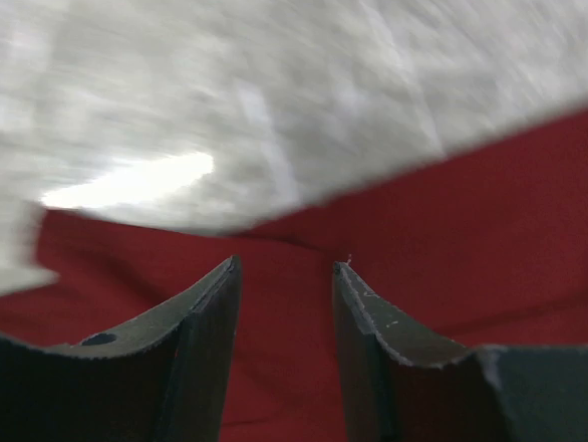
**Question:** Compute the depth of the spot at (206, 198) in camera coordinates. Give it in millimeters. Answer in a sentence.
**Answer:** It's about 258 mm away.

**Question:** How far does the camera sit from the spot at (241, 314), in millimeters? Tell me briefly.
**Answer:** Approximately 265 mm.

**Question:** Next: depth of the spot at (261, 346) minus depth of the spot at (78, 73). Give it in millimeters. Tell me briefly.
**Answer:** Roughly 37 mm farther from the camera.

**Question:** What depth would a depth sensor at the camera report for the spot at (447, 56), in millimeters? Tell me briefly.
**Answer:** Looks like 266 mm.

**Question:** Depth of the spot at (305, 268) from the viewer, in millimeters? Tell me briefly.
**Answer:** 265 mm from the camera.

